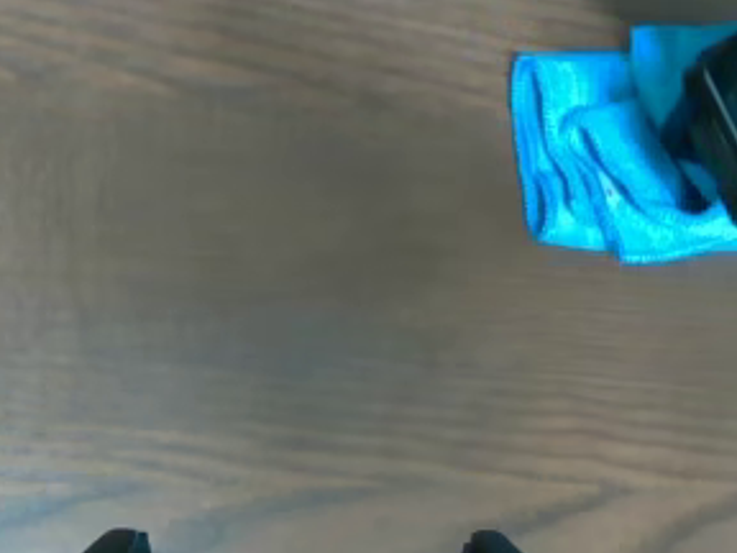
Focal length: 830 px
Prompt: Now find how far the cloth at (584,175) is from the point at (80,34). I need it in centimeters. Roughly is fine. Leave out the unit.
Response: 25

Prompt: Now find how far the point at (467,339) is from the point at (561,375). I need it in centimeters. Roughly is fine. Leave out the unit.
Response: 5

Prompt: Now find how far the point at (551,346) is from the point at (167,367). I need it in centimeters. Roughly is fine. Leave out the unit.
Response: 18

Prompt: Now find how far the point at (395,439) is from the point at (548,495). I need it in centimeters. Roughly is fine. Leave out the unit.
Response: 7

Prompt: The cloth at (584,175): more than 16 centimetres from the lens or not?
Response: Yes

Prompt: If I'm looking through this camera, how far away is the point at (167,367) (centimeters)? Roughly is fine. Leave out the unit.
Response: 35

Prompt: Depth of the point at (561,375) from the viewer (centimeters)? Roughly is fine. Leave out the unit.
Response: 39

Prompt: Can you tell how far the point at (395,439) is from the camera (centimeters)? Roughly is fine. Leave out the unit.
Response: 36

